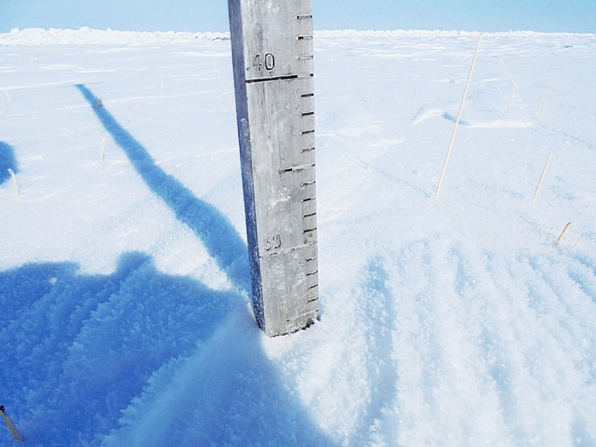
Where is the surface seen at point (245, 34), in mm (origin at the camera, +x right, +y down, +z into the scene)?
(-147, -526, 946)

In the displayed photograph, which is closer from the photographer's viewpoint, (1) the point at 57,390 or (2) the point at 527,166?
(1) the point at 57,390

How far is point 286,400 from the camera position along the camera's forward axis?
3.98 feet

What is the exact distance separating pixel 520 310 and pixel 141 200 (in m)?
2.60

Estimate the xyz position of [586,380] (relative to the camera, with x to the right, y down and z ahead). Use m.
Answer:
(1.03, 0.56, 1.22)

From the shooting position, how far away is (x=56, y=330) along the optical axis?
4.97 ft

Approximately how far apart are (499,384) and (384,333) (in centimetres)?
43

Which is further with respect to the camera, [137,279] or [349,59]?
[349,59]

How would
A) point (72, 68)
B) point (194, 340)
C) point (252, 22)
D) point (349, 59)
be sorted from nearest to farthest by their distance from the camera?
point (252, 22)
point (194, 340)
point (72, 68)
point (349, 59)

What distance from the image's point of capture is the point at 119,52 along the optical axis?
12.8 metres

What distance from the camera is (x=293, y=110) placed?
1.12 meters

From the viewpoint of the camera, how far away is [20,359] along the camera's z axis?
1372 millimetres

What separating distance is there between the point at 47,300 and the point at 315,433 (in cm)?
145

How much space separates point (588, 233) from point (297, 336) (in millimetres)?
1921

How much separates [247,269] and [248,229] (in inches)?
23.8

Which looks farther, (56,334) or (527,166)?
(527,166)

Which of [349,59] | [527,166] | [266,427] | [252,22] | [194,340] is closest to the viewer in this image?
[252,22]

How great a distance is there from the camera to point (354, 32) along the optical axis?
94.0 feet

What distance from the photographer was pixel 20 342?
1447 mm

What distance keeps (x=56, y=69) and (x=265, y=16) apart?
421 inches

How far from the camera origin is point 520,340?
54.4 inches

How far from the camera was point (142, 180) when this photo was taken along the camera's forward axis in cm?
305

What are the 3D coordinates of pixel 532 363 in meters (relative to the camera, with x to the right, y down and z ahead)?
(0.88, 0.53, 1.29)
